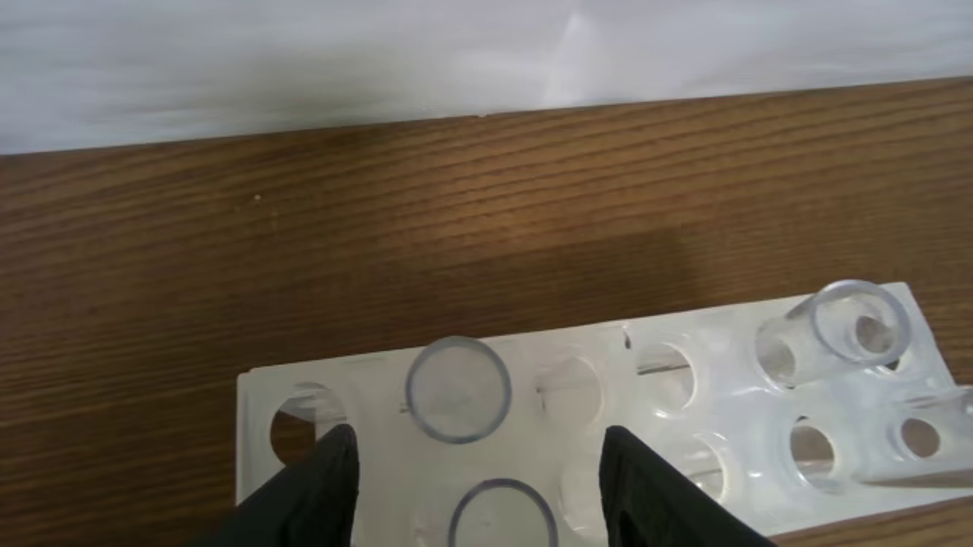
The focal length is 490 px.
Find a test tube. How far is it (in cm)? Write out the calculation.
Position in the image: (843, 335)
Endpoints: (757, 348), (905, 312)
Apparent size = sqrt((905 - 757)**2 + (348 - 312)**2) = 152 px
True size ~ 4.3 cm
Depth = focal length * true size / apparent size = 490 * 4.3 / 152 = 13.9 cm
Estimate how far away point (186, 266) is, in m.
0.218
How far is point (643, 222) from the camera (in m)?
0.248
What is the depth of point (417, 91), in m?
0.244
